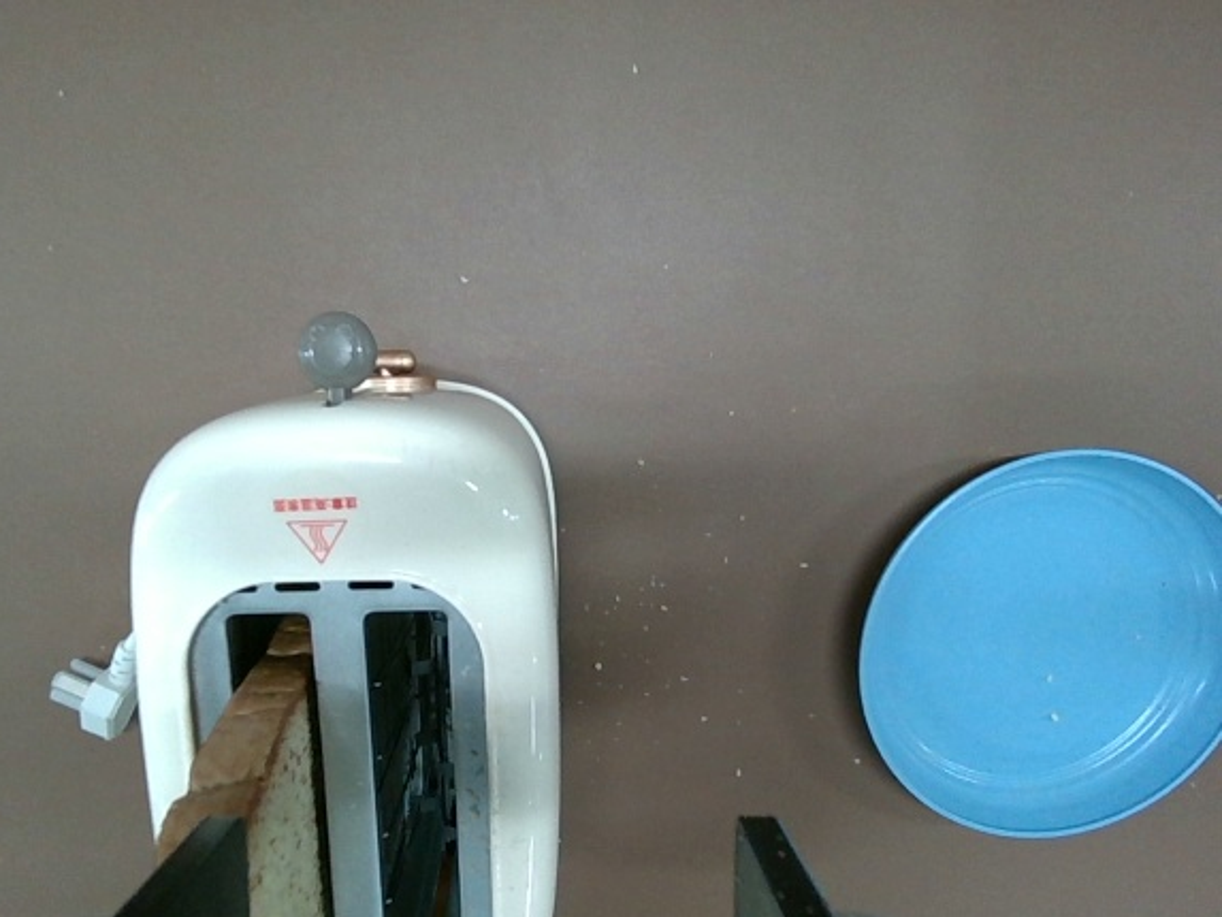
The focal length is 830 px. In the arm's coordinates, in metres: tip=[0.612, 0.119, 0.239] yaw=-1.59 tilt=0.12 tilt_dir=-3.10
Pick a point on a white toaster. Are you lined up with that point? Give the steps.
White toaster: pixel (359, 683)
Going straight down, the gripper lands at: (510, 665)
Gap right in the image ≈ -0.046 m
Gap up in the image ≈ -0.006 m
Image right, in the arm's axes = (cos(yaw), sin(yaw)) = (cos(-1.59), sin(-1.59)) = (-0.019, -1.000)
Image up, in the arm's axes = (-sin(yaw), cos(yaw)) = (1.000, -0.019)
Move = gap right × image right + gap up × image up = -0.046 × (-0.019, -1.000) + (-0.006) × (1.000, -0.019) = (-0.005, 0.046) m
Goal = tip + move = (0.612, 0.119) + (-0.005, 0.046) = (0.607, 0.165) m
Distance to move = √((-0.005)² + 0.046²) = 0.046 m
Lined up (within 0.02 m)? 0.046 ≥ 0.02, so no
